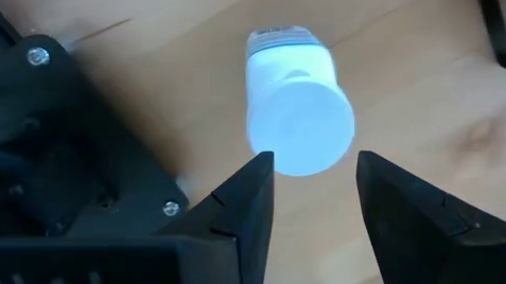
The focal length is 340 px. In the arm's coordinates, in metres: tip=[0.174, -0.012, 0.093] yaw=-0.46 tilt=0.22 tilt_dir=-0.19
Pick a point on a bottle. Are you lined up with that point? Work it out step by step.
Bottle: pixel (295, 110)
Where the gripper would land: (300, 151)
Error right in the image: about -0.002 m
Error up in the image: about 0.015 m
Image right, in the arm's axes = (cos(yaw), sin(yaw)) = (cos(-0.46), sin(-0.46)) = (0.896, -0.444)
Image up, in the arm's axes = (-sin(yaw), cos(yaw)) = (0.444, 0.896)
Move = error right * image right + error up * image up = -0.002 * (0.896, -0.444) + 0.015 * (0.444, 0.896) = (0.005, 0.014) m
New position = tip + move = (0.174, -0.012) + (0.005, 0.014) = (0.179, 0.002) m
Distance to move = sqrt(0.005^2 + 0.014^2) = 0.015 m
Lined up (within 0.02 m)? 0.015 < 0.02, so yes
